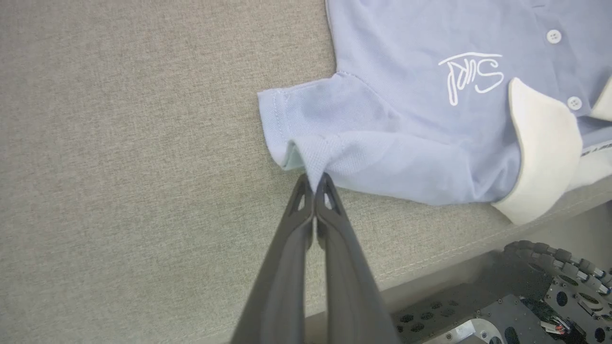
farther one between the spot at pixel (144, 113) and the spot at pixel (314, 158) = spot at pixel (144, 113)
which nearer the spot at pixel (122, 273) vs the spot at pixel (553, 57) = spot at pixel (122, 273)
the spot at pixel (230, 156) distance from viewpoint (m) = 0.163
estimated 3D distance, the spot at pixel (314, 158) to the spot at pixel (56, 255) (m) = 0.186
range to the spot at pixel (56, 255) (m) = 0.145
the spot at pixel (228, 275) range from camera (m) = 0.161
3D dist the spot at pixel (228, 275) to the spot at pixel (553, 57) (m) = 0.326
